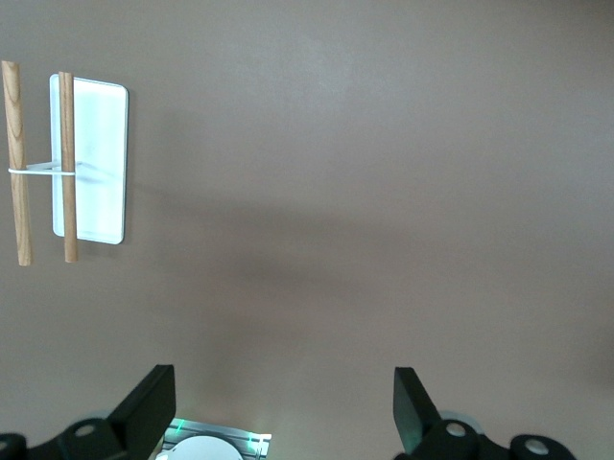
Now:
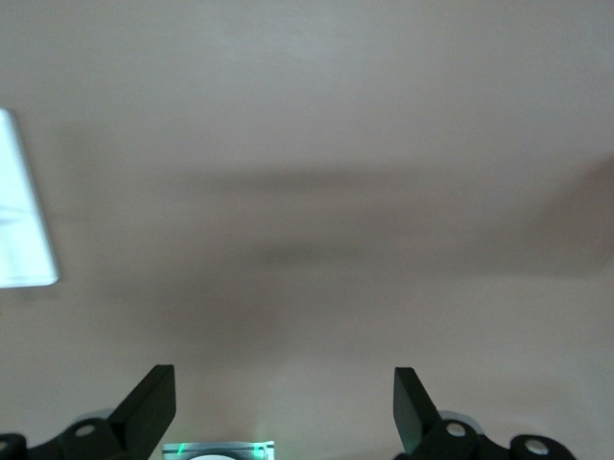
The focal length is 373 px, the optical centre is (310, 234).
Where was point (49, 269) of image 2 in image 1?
[116, 231]
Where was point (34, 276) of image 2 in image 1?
[102, 234]
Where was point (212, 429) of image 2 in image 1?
[216, 412]
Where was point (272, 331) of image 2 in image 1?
[296, 328]
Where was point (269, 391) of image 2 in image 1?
[278, 385]
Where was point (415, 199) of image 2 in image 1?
[447, 235]
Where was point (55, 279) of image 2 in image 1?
[118, 240]
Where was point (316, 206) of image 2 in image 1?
[362, 223]
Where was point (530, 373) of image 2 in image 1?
[516, 416]
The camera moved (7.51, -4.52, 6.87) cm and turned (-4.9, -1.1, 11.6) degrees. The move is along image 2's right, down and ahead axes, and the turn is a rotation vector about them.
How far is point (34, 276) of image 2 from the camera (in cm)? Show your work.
In image 1: (102, 234)
Lens distortion: small
Without the rotation = (102, 234) rotated by (4.9, 1.1, -11.6) degrees = (112, 243)
Shift in x = 112 - 34 = 78 px
Pixels from centre = 112 - 310 = -198 px
Depth = (focal length · move right - pixels from centre · move ahead) / shift = (373 · 7.51 - (-198) · 6.87) / 78 = (2801.23 - (-1360.26)) / 78 = 4161.49 / 78 = 53.4 cm
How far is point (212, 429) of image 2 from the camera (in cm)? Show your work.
In image 1: (216, 412)
Lens distortion: small
Without the rotation = (216, 412) rotated by (4.9, 1.1, -11.6) degrees = (260, 388)
Shift in x = 260 - 212 = 48 px
Pixels from centre = 260 - 310 = -50 px
Depth = (focal length · move right - pixels from centre · move ahead) / shift = (373 · 7.51 - (-50) · 6.87) / 48 = (2801.23 - (-343.5)) / 48 = 3144.73 / 48 = 65.5 cm
